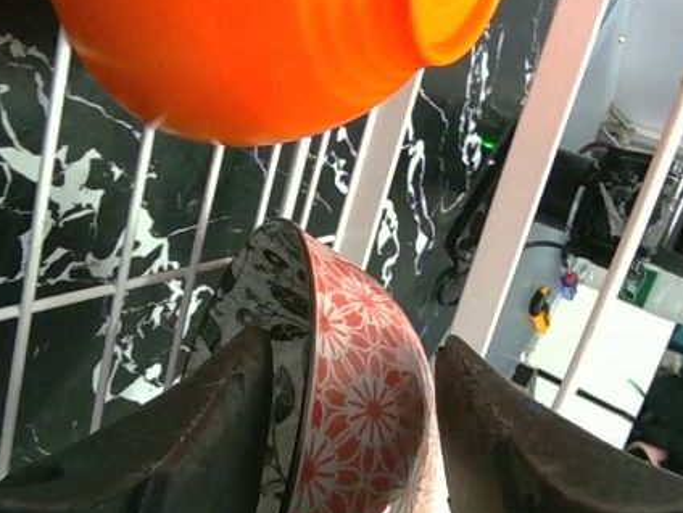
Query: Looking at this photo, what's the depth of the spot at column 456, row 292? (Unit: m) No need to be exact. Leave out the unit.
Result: 0.55
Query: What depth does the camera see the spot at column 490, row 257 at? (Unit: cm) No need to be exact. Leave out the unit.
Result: 23
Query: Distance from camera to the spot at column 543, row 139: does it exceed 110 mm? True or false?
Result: true
